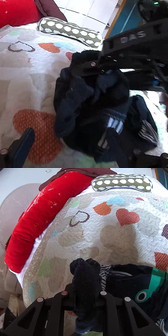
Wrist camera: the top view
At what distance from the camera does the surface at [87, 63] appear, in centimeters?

12.9

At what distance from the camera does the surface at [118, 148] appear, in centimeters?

7.7

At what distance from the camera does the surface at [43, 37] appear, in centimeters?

47.2

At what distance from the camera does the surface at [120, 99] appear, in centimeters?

12.4

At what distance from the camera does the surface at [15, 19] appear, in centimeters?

46.9

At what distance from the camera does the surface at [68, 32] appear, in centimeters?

59.0

